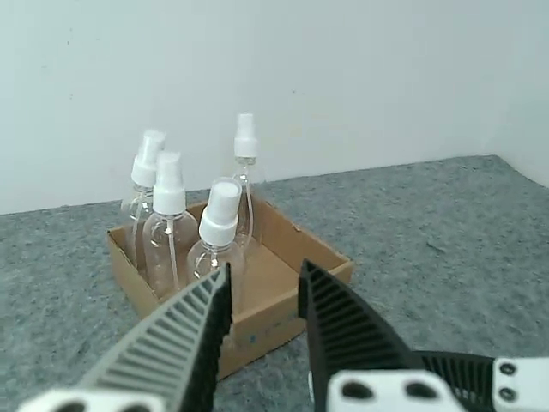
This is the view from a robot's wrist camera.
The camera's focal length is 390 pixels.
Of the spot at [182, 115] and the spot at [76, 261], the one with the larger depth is the spot at [182, 115].
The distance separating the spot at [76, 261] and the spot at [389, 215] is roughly thirty-six centimetres.
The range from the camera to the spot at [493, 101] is seventy-one centimetres.
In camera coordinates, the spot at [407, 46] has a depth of fifty-six centimetres.
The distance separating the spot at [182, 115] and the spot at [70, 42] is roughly fourteen centimetres.
